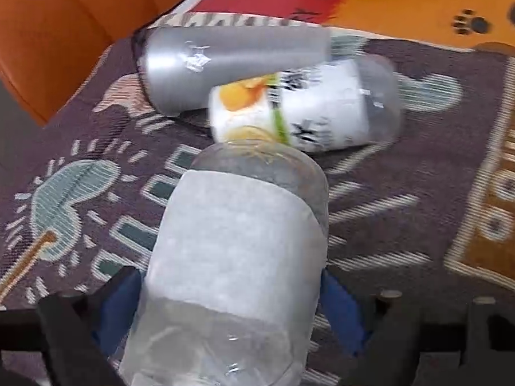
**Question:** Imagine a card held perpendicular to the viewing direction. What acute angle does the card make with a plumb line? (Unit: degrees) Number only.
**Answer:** 50

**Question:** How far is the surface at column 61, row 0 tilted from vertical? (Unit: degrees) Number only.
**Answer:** 19

